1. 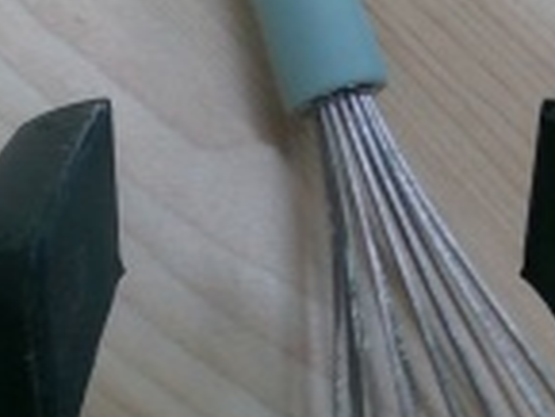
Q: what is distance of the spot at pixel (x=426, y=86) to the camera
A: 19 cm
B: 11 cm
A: A
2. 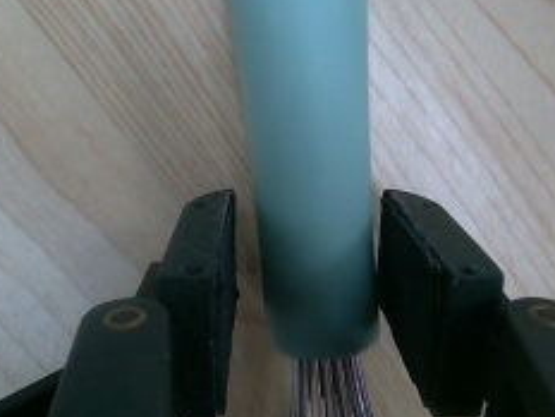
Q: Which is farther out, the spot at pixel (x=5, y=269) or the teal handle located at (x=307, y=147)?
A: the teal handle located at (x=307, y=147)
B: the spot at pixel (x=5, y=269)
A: B
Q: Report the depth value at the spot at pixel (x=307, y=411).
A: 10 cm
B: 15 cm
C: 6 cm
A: A
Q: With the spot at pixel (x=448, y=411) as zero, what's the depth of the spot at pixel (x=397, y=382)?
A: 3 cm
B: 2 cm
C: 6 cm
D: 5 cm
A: D
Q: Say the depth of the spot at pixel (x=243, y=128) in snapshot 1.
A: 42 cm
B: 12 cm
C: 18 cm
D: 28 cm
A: C
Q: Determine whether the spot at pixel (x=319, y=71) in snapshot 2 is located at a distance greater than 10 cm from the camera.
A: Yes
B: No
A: B
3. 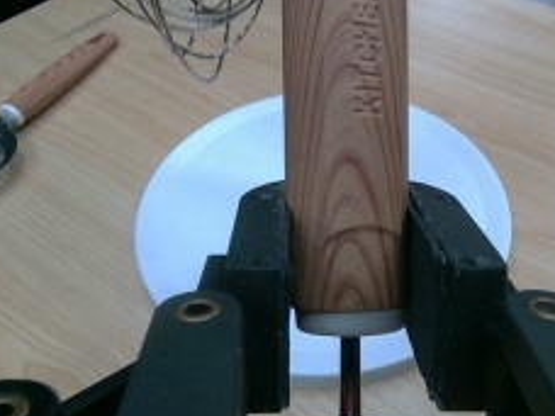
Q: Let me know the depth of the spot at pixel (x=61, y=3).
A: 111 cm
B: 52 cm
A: B
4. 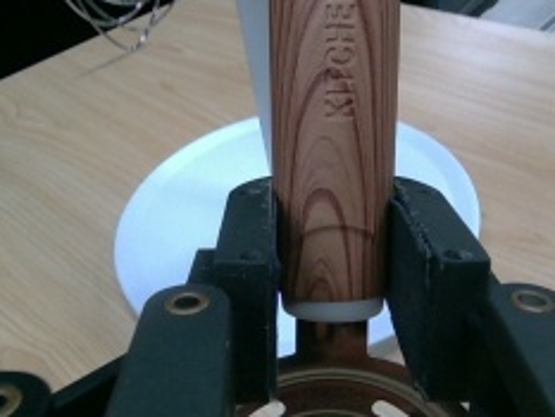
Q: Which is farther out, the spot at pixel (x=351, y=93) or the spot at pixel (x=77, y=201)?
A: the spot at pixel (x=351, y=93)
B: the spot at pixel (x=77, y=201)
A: B
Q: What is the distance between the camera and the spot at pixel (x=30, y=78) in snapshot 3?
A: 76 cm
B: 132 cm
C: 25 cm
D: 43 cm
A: D
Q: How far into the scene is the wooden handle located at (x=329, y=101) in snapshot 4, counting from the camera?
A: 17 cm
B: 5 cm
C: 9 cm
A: C
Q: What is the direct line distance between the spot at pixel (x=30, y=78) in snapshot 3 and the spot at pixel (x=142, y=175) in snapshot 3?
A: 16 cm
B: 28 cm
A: A
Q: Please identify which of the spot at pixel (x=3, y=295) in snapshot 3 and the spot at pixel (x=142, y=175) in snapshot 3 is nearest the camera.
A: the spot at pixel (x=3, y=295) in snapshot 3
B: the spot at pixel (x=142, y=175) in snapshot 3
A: A
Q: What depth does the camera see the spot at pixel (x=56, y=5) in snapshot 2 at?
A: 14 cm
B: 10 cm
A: B
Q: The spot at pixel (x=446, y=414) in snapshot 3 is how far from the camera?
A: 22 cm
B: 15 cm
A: A
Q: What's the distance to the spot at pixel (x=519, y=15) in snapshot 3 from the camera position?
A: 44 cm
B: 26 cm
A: A
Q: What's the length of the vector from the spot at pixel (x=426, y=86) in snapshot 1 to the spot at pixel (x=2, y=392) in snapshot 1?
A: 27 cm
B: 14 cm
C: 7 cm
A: B
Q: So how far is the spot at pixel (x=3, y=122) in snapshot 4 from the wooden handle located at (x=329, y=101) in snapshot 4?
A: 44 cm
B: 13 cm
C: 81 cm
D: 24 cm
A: A
